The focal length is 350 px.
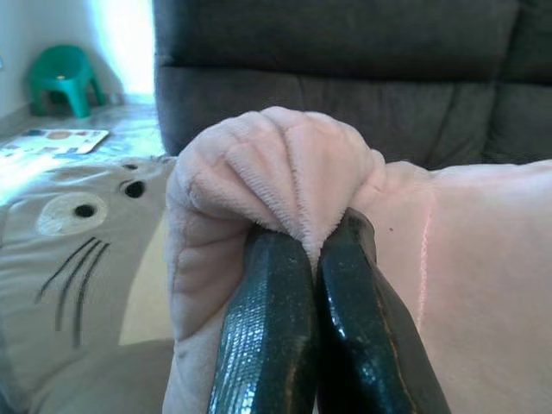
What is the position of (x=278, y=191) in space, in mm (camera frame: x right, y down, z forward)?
(0, -3, 80)

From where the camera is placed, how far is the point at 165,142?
68.8cm

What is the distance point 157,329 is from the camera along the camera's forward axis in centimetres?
27.7

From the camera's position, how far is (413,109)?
68.6 centimetres

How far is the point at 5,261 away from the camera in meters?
0.292

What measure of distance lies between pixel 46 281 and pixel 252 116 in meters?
0.269

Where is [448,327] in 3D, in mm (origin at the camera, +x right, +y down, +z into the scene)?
(48, 35, 98)

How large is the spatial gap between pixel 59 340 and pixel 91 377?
0.038 metres

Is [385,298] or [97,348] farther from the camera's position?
[97,348]

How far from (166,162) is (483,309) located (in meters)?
0.458

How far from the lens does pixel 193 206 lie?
0.096 meters

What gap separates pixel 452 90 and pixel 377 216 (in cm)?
70.4

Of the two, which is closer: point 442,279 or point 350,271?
point 350,271

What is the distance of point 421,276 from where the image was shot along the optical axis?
0.347ft

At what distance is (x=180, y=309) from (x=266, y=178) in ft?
0.194

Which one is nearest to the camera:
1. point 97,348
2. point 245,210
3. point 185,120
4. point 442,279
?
point 245,210

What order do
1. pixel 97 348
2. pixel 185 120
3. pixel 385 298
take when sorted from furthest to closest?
1. pixel 185 120
2. pixel 97 348
3. pixel 385 298

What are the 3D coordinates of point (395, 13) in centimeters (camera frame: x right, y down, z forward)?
(20.2, -33.3, 60.9)

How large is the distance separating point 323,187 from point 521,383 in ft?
0.242

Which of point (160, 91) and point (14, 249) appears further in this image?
point (160, 91)

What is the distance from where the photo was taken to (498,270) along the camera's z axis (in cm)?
10.4

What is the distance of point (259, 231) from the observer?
84 mm

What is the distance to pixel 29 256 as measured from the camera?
0.966 feet
